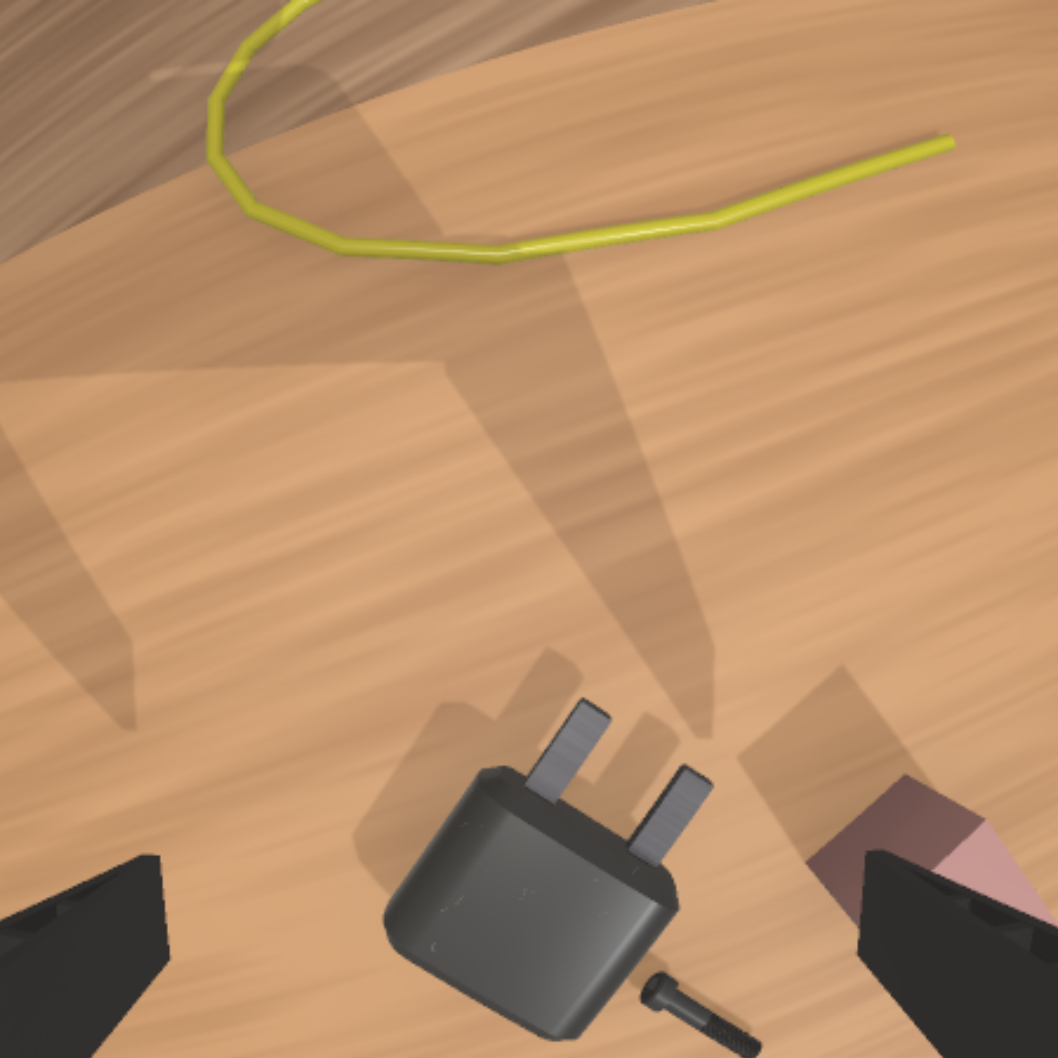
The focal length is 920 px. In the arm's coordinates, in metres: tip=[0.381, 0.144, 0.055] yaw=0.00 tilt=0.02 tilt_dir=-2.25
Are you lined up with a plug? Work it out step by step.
Plug: pixel (543, 889)
Going straight down, the gripper lands at: (514, 874)
Gap right in the image ≈ 0.005 m
Gap up in the image ≈ -0.003 m
Image right, in the arm's axes = (cos(yaw), sin(yaw)) = (cos(0.00), sin(0.00)) = (1.000, 0.000)
Image up, in the arm's axes = (-sin(yaw), cos(yaw)) = (0.000, 1.000)
Move = gap right * image right + gap up * image up = 0.005 * (1.000, 0.000) + (-0.003) * (0.000, 1.000) = (0.005, -0.003) m
Goal = tip + move = (0.381, 0.144) + (0.005, -0.003) = (0.386, 0.141) m
Length of the move = sqrt(0.005^2 + (-0.003)^2) = 0.006 m
Lined up (within 0.02 m)? 0.006 < 0.02, so yes
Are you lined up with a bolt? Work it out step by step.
Bolt: pixel (696, 1016)
Going straight down, the gripper lands at: (514, 874)
Gap right in the image ≈ 0.035 m
Gap up in the image ≈ -0.038 m
Image right, in the arm's axes = (cos(yaw), sin(yaw)) = (cos(0.00), sin(0.00)) = (1.000, 0.000)
Image up, in the arm's axes = (-sin(yaw), cos(yaw)) = (0.000, 1.000)
Move = gap right * image right + gap up * image up = 0.035 * (1.000, 0.000) + (-0.038) * (0.000, 1.000) = (0.035, -0.038) m
Goal = tip + move = (0.381, 0.144) + (0.035, -0.038) = (0.416, 0.106) m
Length of the move = sqrt(0.035^2 + (-0.038)^2) = 0.052 m
Lined up (within 0.02 m)? 0.052 >= 0.02, so no
